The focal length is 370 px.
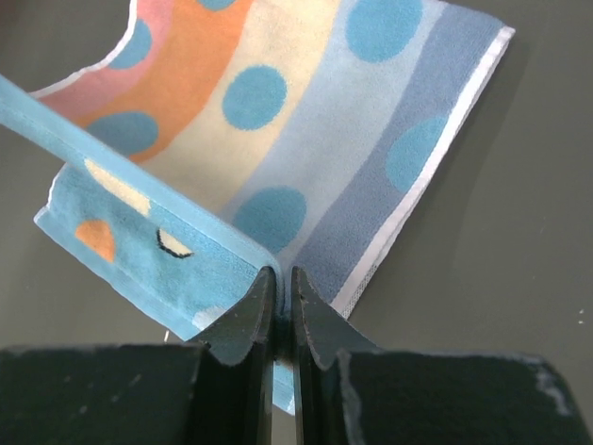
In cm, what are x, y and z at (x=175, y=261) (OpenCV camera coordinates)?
(-8.3, 2.7, 25.2)

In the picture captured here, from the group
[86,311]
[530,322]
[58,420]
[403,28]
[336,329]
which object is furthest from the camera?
[86,311]

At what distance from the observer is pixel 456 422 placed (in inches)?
1.17

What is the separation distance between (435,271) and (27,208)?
0.319 metres

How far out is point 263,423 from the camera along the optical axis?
0.197 feet

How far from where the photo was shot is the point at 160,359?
33mm

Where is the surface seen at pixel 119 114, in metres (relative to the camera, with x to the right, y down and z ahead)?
(-0.125, -0.076, 0.258)

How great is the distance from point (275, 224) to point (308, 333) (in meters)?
0.137

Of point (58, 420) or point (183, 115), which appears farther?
point (183, 115)

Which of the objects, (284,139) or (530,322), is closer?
(530,322)

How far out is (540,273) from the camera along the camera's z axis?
192mm

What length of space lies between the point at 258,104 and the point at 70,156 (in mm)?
116

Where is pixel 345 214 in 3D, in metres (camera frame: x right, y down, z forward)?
(0.028, -0.005, 0.211)

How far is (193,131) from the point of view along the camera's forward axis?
252 mm

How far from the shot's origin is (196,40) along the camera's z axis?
265 mm

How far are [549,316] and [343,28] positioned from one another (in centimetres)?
20.2

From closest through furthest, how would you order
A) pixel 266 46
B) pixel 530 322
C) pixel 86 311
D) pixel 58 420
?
pixel 58 420 → pixel 530 322 → pixel 266 46 → pixel 86 311

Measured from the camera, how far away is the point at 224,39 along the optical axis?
0.257m

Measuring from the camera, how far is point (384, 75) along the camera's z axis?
21.8cm

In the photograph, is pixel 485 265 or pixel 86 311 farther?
pixel 86 311

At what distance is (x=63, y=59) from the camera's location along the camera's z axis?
1.028ft

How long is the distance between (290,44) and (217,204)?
0.378 ft

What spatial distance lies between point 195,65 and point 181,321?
0.179 metres
